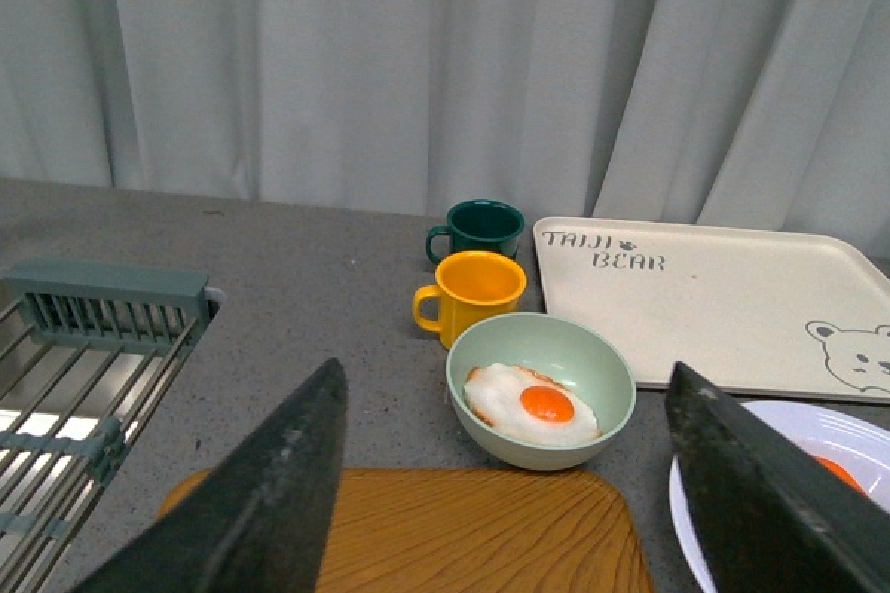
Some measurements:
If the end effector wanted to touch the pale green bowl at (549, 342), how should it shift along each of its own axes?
Right by 74mm, down by 222mm, forward by 305mm
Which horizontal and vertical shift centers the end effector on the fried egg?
Right by 54mm, down by 237mm
